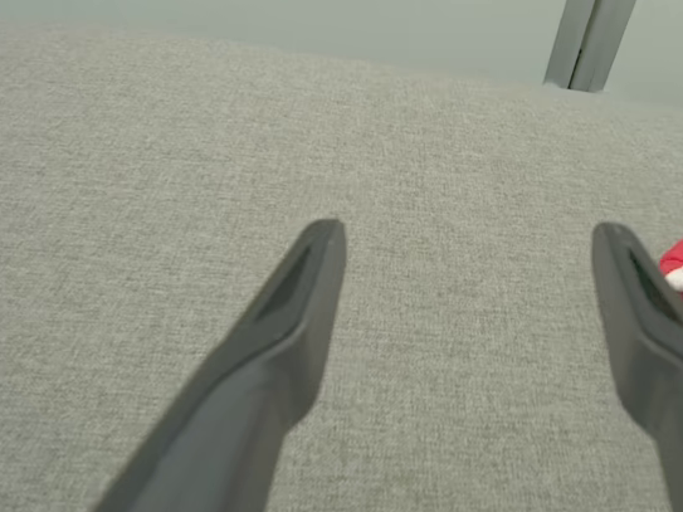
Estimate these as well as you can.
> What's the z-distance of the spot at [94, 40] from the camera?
Around 36.9 centimeters
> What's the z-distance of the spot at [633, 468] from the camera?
Around 17.5 centimeters
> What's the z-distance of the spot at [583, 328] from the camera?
Around 21.2 centimeters
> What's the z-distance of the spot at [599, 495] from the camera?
Around 17.0 centimeters
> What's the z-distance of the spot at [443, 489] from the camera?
Around 17.2 centimeters
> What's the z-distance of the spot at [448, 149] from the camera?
Around 29.5 centimeters
